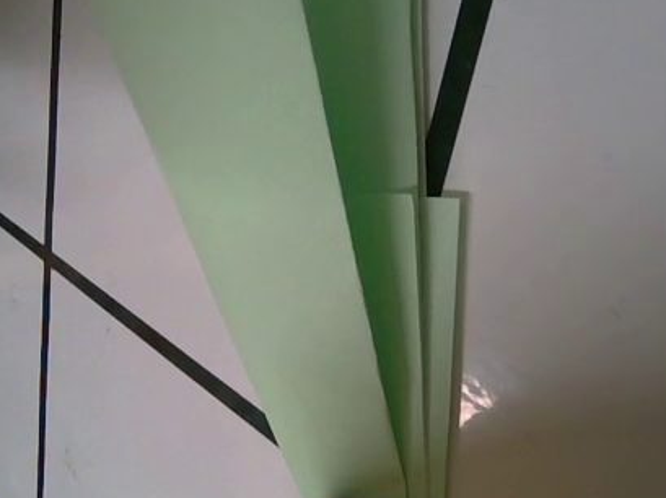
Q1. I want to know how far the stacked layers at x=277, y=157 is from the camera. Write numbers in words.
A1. Nine centimetres

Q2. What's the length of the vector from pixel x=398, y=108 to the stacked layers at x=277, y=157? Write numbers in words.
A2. Two centimetres

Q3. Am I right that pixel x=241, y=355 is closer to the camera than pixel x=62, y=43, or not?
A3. Yes

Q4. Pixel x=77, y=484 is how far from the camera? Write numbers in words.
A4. Sixteen centimetres

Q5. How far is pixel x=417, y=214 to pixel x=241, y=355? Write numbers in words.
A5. Four centimetres

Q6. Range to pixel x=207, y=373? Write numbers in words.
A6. Eleven centimetres

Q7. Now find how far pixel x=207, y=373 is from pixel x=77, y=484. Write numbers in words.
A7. Seven centimetres

